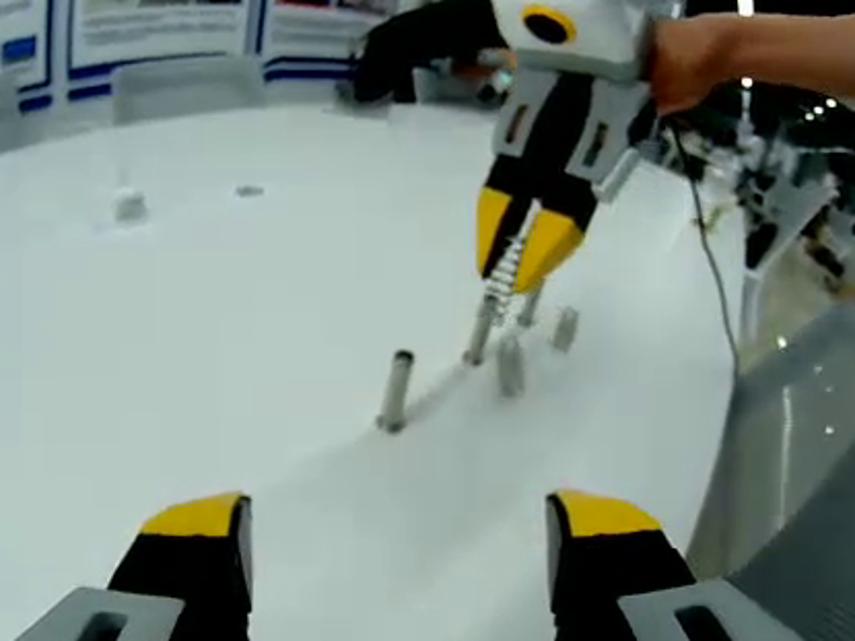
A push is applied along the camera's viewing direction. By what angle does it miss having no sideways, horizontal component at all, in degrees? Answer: 55°.
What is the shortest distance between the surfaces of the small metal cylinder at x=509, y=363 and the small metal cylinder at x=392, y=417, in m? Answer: 0.09 m.
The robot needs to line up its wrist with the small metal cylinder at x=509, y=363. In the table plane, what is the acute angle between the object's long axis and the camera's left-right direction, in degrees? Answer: 85°.
